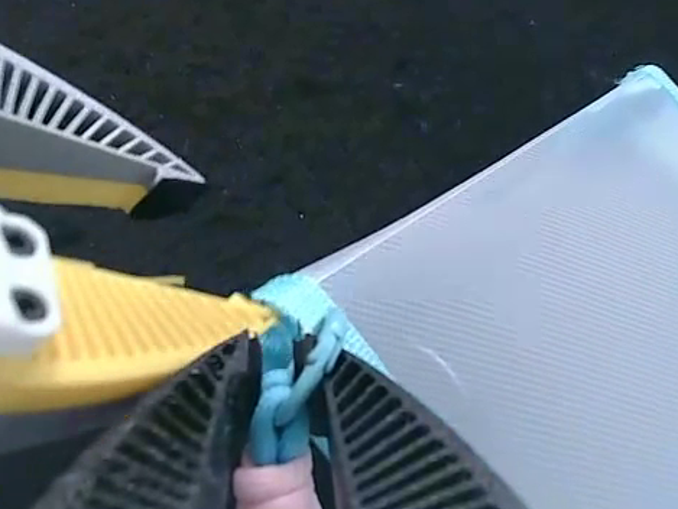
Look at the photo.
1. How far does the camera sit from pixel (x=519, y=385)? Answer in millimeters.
~230 millimeters
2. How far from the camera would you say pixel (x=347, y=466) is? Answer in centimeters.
~9.4 centimeters
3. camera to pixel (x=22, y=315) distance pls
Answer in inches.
~3.4 inches
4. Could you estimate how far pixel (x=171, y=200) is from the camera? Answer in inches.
~6.0 inches
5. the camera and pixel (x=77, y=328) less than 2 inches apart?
no
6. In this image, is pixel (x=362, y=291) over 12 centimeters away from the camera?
yes
